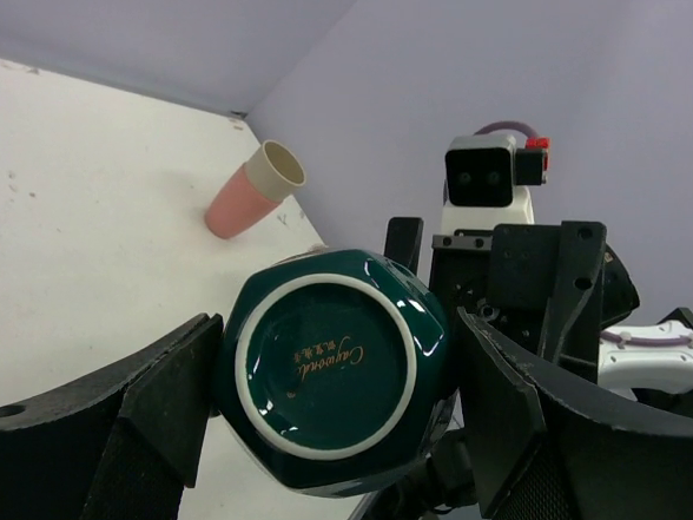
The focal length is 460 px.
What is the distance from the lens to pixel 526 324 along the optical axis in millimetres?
259

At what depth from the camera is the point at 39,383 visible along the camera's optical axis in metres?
0.39

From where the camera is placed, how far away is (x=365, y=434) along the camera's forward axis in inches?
4.44

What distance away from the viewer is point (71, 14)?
24.47 inches

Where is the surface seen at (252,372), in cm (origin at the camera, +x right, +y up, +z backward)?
(-2.4, -2.9, -11.9)

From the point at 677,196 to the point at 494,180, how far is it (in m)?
0.62

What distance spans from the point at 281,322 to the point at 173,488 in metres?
0.05

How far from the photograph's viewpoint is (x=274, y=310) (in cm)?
12.4

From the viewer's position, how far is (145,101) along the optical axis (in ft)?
2.47

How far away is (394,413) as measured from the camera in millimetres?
112

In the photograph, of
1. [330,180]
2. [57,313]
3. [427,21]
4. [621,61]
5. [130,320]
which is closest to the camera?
[57,313]

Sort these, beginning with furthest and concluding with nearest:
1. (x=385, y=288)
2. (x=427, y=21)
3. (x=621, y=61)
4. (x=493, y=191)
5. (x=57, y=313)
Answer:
(x=427, y=21), (x=621, y=61), (x=57, y=313), (x=493, y=191), (x=385, y=288)

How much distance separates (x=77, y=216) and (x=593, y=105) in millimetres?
786

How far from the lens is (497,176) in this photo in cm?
28.4

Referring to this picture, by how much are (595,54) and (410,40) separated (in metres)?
0.33

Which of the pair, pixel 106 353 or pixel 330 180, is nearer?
pixel 106 353

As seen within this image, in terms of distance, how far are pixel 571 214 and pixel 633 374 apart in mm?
431

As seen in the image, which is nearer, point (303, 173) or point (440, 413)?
point (440, 413)

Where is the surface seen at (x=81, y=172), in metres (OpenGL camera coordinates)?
(-0.320, 0.105, -0.561)

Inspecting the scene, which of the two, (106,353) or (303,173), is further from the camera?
(303,173)

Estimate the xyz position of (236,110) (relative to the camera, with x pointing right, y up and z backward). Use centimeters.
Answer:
(-24.3, 33.0, -102.2)

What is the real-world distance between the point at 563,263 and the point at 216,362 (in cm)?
18.5

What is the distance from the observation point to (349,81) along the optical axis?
95.2cm
